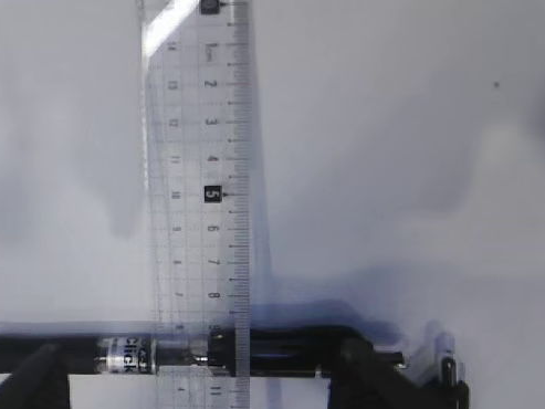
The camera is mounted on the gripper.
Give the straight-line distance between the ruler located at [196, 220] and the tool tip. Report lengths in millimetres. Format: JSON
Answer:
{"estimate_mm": 49}
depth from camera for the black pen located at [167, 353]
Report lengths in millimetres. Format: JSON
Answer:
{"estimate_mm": 171}
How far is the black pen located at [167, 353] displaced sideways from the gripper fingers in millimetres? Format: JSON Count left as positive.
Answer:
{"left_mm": 8}
